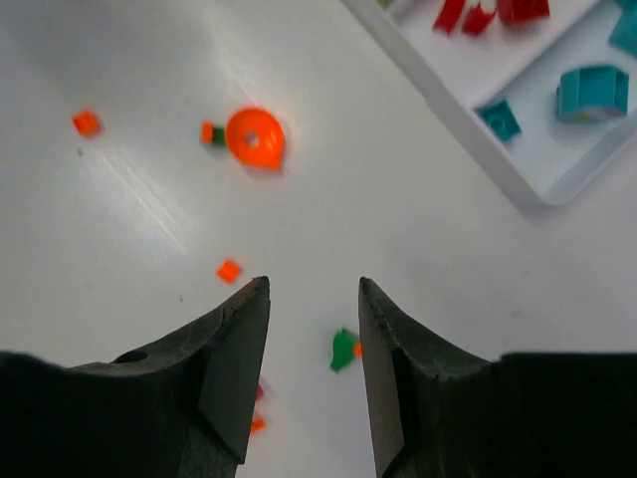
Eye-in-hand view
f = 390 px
**Question:** Turning the camera which way, right or left, would fail to move the white tray at [461, 72] toward the centre of the frame?
**Answer:** left

**Question:** If someone wants to set a spoon beside the orange brick at [87, 121] on the same side as the gripper, which side, left or right, in the camera's view should they use?
**Answer:** right

